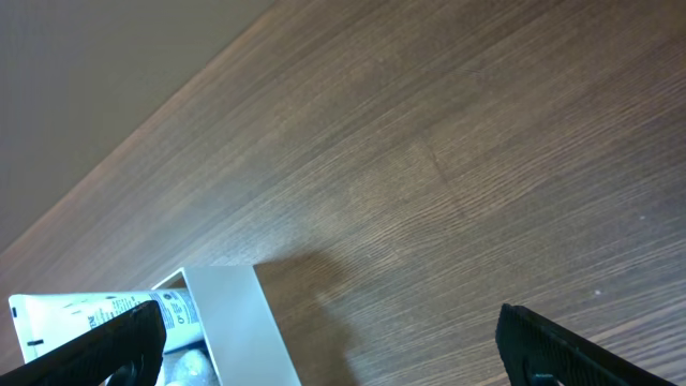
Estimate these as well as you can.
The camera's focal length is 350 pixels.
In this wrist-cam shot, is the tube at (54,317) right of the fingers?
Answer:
No
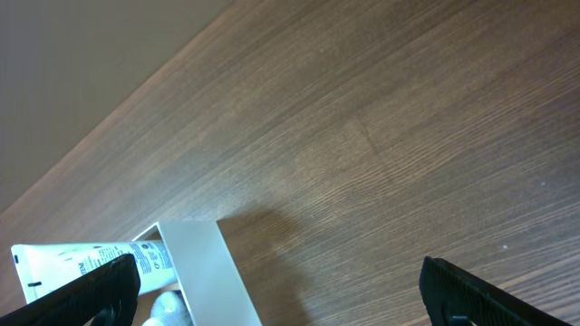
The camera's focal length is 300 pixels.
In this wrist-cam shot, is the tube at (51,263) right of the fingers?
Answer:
No
